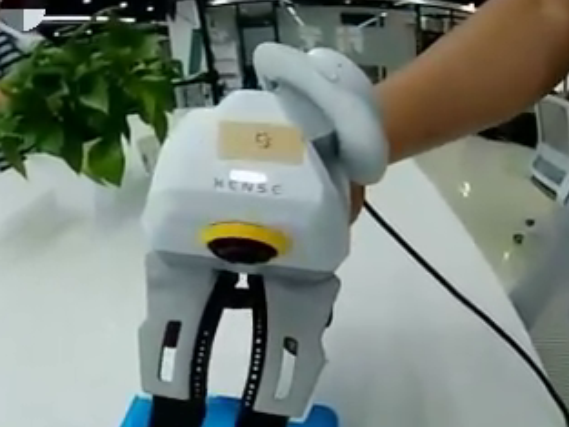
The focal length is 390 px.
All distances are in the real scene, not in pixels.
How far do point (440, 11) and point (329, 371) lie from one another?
692.2 cm

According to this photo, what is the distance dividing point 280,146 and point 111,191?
674mm

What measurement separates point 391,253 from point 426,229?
0.10 metres

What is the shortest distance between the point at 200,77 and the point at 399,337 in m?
1.77

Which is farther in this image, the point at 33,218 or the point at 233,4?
the point at 233,4

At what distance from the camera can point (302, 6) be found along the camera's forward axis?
556.1 cm

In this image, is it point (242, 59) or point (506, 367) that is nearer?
point (506, 367)

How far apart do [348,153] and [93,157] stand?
491mm

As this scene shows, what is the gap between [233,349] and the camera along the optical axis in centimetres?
31.4

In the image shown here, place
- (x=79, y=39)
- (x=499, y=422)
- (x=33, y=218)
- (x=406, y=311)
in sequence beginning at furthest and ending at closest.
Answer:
(x=33, y=218), (x=79, y=39), (x=406, y=311), (x=499, y=422)

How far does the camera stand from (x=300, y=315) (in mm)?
160

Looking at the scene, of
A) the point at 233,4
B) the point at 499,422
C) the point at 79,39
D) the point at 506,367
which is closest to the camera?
the point at 499,422

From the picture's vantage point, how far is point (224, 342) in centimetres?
32.0

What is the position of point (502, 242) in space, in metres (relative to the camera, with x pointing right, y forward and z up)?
(1.472, 2.268, -0.126)

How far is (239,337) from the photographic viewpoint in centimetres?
32.9

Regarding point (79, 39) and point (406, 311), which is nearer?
point (406, 311)

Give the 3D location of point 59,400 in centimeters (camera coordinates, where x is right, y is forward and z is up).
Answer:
(-17.8, 24.3, -15.0)

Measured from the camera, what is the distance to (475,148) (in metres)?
4.38

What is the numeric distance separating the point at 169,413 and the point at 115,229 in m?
0.45

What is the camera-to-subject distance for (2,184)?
85.3 centimetres

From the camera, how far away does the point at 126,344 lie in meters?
0.31

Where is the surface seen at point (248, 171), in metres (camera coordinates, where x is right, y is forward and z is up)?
(-0.010, 0.108, 0.012)

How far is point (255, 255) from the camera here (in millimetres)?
123
